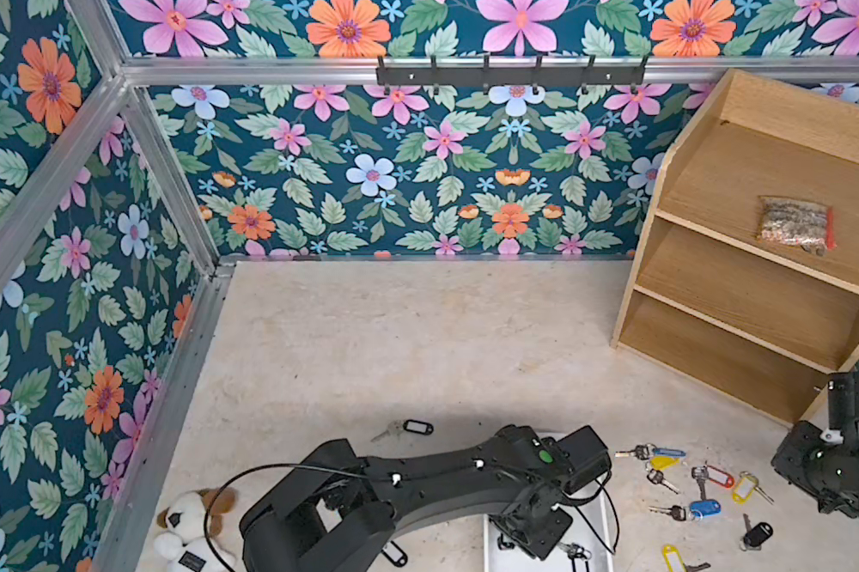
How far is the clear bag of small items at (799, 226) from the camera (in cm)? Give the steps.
Endpoints: (759, 221), (839, 232)
Actual size ≈ 9.7 cm
Size in pixels = √((839 − 759)² + (232 − 221)²) = 81 px
Focal length ≈ 630 px
Distance from the camera = focal length × actual size / size in pixels = 630 × 9.7 / 81 = 75.4 cm
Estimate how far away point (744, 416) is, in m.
1.01
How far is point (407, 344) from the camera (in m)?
1.10
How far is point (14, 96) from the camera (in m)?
0.77
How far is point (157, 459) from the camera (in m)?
1.00
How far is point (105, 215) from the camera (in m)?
0.96
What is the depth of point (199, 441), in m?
0.98
